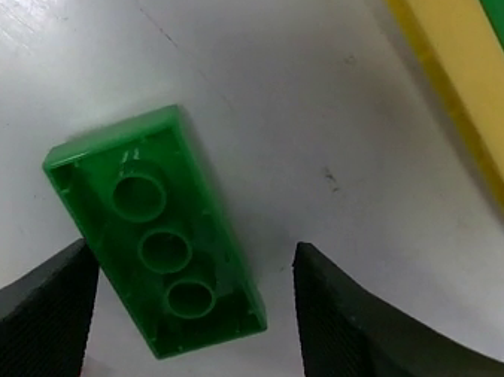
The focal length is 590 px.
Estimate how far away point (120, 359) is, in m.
0.172
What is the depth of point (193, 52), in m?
0.125
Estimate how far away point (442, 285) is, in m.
0.158
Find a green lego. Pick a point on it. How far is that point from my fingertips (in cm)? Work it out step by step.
Where the fingertips would meet: pixel (192, 250), depth ≈ 14.9 cm
Green lego: pixel (130, 184), depth ≈ 13.1 cm
Forward = object depth − fingertip depth = 13.1 − 14.9 = -1.8 cm
Right of the fingertips ≈ -1.3 cm
Down from the fingertips ≈ -1.7 cm
Total distance = √(forward² + right² + down²) = √((-1.8)² + (-1.3)² + (-1.7)²) = 2.8 cm
